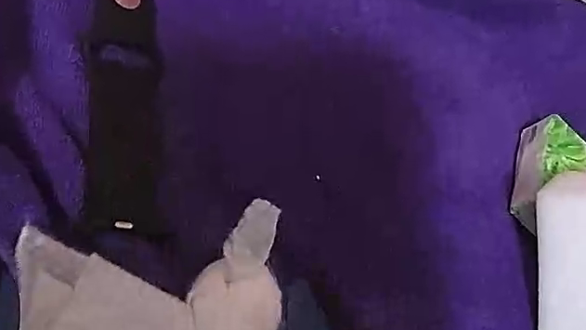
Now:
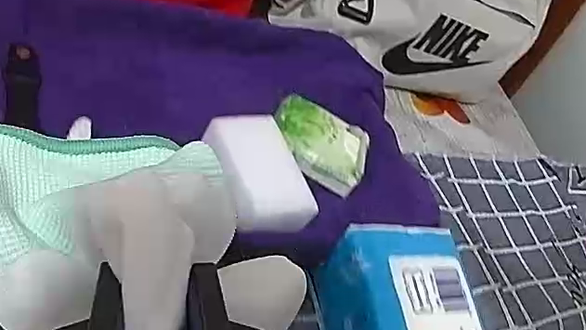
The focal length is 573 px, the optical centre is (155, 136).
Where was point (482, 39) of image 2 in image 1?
out of view
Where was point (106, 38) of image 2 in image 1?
out of view
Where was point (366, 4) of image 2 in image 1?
out of view
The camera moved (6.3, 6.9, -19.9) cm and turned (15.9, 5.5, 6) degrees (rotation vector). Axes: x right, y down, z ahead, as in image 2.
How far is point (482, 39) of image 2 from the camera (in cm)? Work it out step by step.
Match in image 1: out of view, so can't triangulate
Depth ≈ 50.7 cm
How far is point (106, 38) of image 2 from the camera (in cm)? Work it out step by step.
Match in image 1: out of view, so can't triangulate
Depth ≈ 43.4 cm
